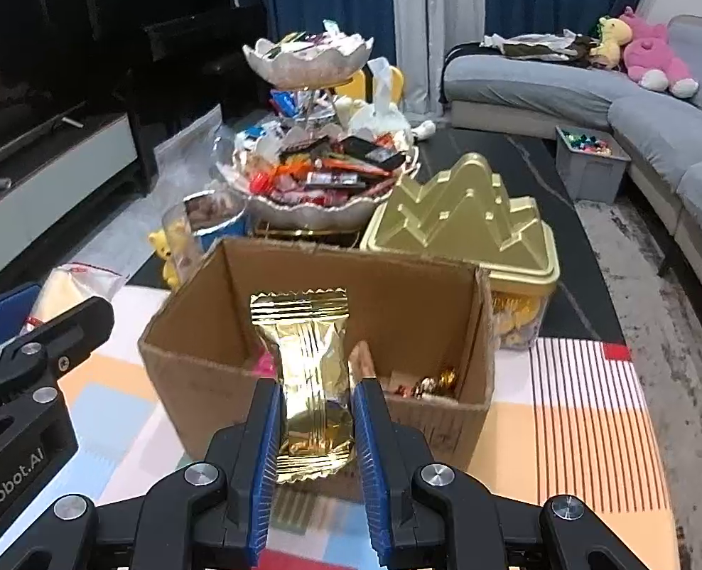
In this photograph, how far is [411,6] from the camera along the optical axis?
2.154m

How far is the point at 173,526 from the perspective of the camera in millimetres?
63

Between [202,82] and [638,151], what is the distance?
1.926m

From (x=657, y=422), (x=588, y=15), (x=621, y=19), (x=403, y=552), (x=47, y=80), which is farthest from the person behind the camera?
(x=588, y=15)

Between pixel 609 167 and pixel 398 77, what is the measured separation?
2.952ft

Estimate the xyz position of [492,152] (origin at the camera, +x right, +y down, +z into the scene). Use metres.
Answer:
(0.323, -0.297, 0.927)

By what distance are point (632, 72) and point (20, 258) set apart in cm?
278.8

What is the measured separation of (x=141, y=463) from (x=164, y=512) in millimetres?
364

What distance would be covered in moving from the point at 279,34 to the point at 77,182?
5.390 feet

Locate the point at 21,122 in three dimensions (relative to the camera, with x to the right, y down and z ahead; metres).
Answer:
(-1.298, -0.646, 1.290)

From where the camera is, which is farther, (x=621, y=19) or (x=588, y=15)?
(x=588, y=15)

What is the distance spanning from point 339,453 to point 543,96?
1908 millimetres

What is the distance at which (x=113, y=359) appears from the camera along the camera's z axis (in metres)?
0.469

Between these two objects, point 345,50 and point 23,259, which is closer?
point 345,50

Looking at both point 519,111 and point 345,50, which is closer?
point 345,50

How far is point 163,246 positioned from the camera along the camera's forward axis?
547mm

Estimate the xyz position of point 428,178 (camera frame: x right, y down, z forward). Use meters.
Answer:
(0.150, -0.204, 0.816)

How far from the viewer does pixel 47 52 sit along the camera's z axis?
51.23 inches

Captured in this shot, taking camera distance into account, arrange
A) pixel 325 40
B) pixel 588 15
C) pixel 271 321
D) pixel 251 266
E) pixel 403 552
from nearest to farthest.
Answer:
pixel 403 552
pixel 271 321
pixel 251 266
pixel 325 40
pixel 588 15

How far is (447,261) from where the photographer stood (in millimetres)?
349

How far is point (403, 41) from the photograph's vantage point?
2.290 m

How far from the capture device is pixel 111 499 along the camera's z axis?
0.327 metres

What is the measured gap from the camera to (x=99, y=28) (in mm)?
1402
